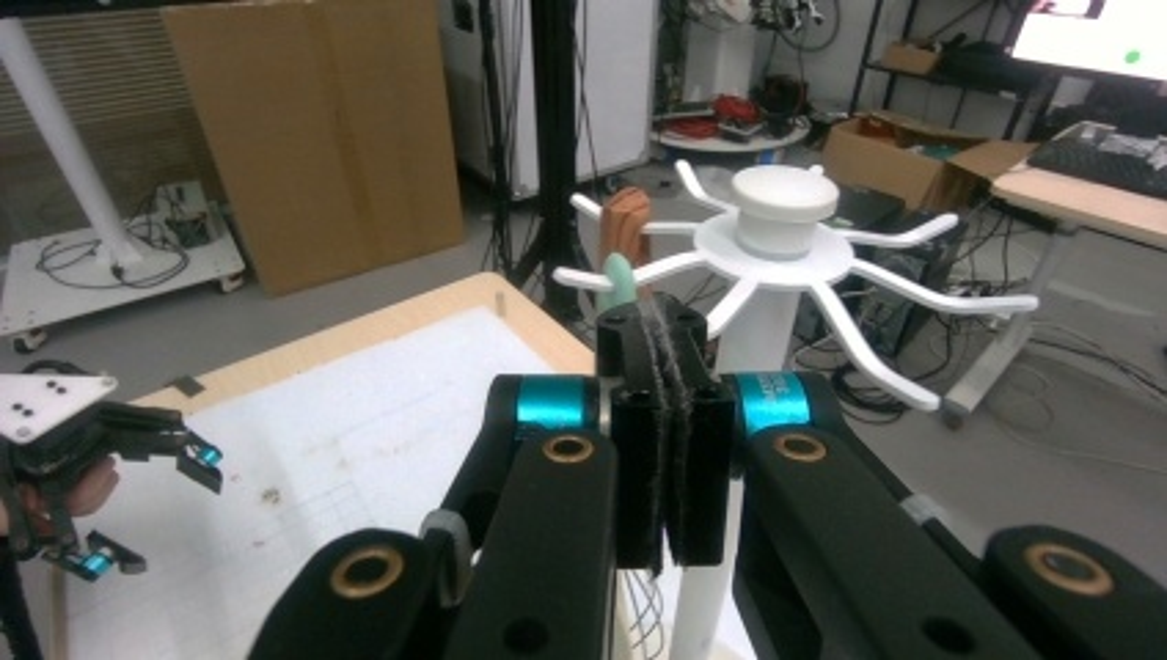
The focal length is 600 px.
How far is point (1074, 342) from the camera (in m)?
1.803
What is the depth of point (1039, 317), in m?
1.906
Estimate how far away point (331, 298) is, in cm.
202.8
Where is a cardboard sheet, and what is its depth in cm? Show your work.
Position in the image: (317, 130)
Opposite edges: (213, 153), (450, 124)
Span in pixels = √((450 − 213)² + (153 − 124)²) = 239 px
Physical span ≈ 73.4 cm
Depth = focal length × physical span / span in pixels = 600 × 73.4 / 239 = 184.3 cm
